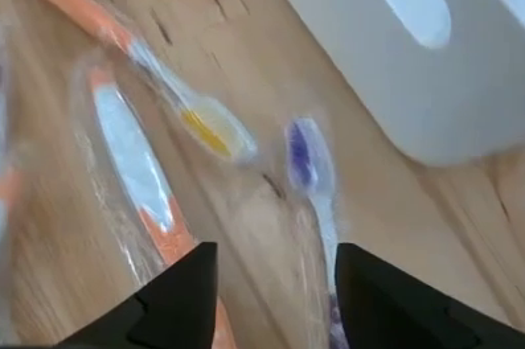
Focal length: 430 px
Taken left-right from the claw, the purple-bristled toothbrush near <311, 172> is located 0.017 metres right.
Looking down the gripper's axis, the fingertips are behind the purple-bristled toothbrush near <311, 172> by 0.057 metres.
Seen from the wrist camera, the purple-bristled toothbrush near <311, 172> sits off the gripper axis vertically, at 0.004 metres up.
